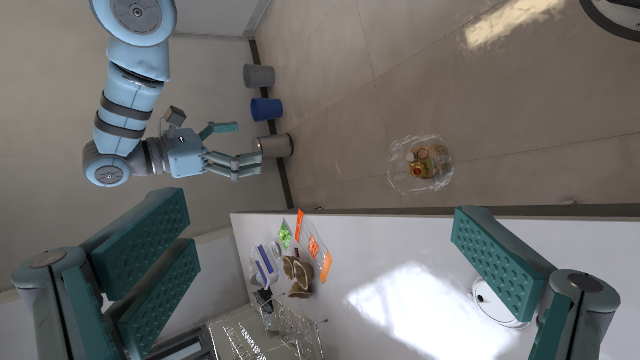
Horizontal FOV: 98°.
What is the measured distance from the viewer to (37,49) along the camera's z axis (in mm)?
2208

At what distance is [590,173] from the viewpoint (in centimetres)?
99.2

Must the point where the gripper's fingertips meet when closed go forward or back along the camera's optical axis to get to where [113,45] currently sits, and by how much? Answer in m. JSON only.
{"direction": "forward", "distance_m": 0.211}

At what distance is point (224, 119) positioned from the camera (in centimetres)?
288.2

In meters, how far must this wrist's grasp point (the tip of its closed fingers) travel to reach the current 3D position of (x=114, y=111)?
0.395

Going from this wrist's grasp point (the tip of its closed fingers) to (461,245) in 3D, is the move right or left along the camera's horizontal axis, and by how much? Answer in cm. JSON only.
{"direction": "right", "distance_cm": 6.1}

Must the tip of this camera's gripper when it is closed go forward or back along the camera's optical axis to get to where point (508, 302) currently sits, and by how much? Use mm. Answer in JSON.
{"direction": "back", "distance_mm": 37}

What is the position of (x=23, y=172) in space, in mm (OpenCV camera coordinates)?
(-2214, -56, 2099)

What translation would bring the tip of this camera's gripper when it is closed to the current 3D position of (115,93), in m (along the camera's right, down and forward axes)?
(-0.273, -0.137, 0.243)

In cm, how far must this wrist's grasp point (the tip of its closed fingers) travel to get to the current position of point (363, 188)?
196.2

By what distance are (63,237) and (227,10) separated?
91.77 inches

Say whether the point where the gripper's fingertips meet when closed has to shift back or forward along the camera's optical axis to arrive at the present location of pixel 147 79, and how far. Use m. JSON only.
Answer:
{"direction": "forward", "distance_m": 0.246}

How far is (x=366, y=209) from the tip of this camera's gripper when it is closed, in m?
0.773

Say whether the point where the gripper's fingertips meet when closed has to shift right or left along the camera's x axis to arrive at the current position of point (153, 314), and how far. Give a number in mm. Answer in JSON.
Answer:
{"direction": "left", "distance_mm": 60}

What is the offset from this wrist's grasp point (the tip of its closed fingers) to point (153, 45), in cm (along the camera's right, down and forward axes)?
(-21.0, -19.1, 22.2)

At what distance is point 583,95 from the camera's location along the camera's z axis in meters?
0.966

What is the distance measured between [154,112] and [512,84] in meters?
2.714

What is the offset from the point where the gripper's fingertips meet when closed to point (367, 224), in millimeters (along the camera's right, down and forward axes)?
(129, 101, 641)

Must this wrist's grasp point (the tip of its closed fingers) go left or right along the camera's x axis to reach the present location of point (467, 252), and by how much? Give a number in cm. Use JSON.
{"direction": "right", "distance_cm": 6.0}

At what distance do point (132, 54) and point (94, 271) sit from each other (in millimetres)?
363
